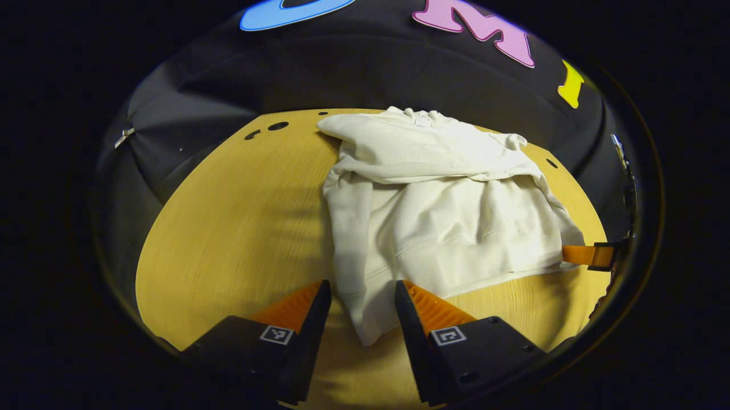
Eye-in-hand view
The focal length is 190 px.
true distance the yellow wooden table at pixel column 239, row 228 to the cream sweatshirt at pixel column 444, row 211: 0.232 meters
the cream sweatshirt at pixel column 444, row 211 camera range: 0.185 meters
depth reading for the yellow wooden table at pixel column 239, row 228: 0.174 meters
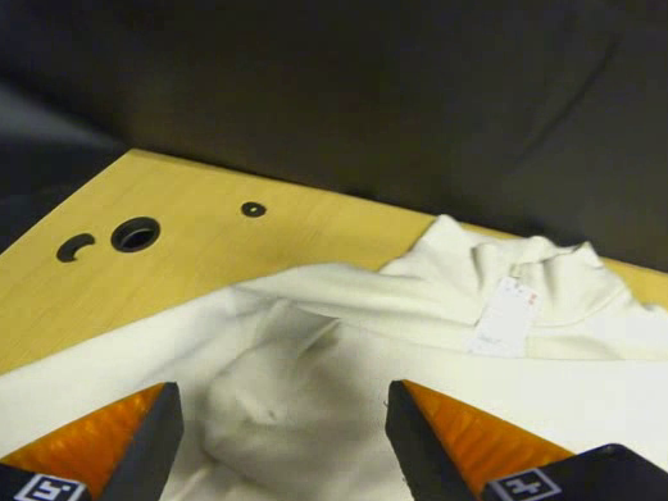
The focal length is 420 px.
true distance the spot at column 589, row 276 to the wooden table at pixel column 176, row 256: 0.375 meters
the spot at column 525, row 204 camera range: 0.325 meters
depth reading for the wooden table at pixel column 176, row 256: 0.355 meters
